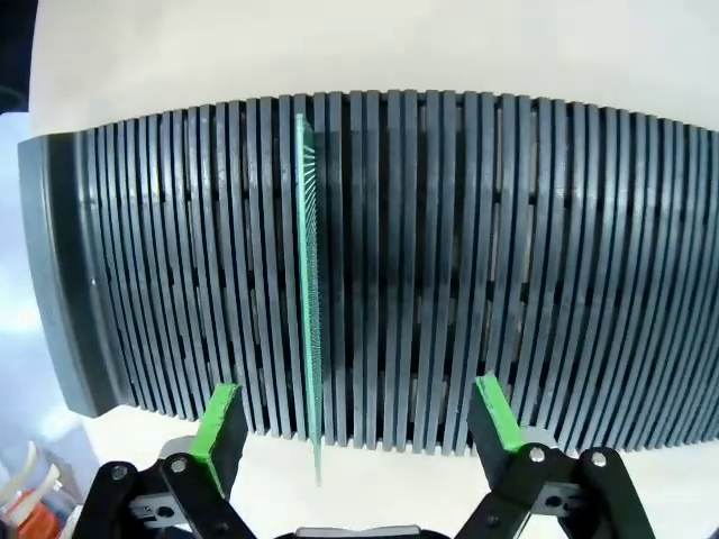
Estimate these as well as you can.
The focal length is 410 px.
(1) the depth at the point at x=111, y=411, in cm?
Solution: 26.9 centimeters
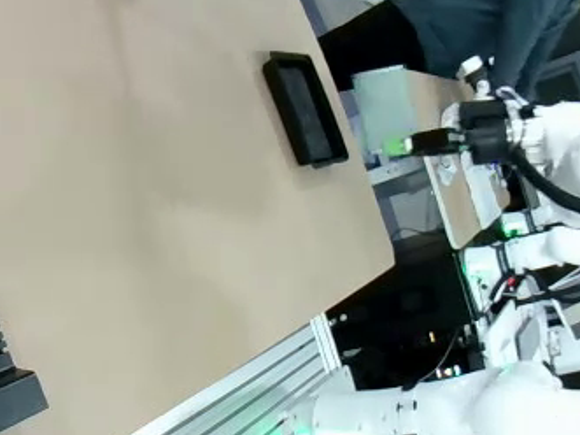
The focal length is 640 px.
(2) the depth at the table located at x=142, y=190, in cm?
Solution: 65.5 centimeters
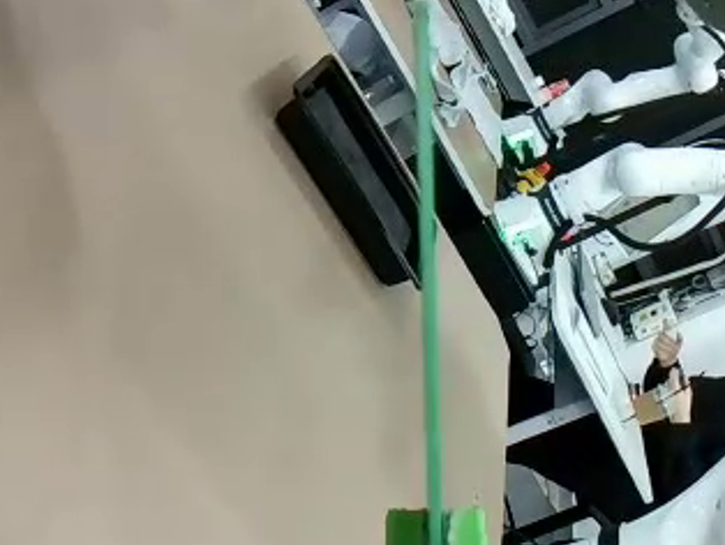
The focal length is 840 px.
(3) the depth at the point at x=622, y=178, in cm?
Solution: 181.4 centimeters
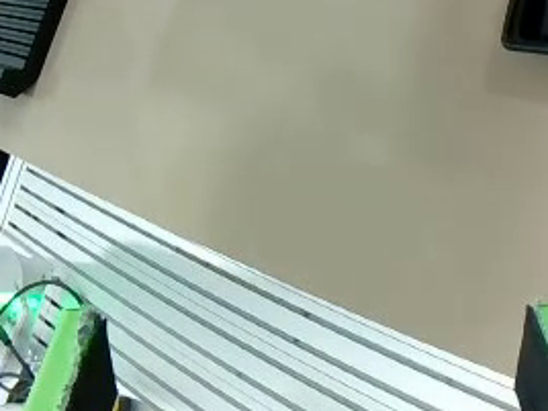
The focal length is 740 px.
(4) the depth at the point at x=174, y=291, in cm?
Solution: 84.8 centimeters
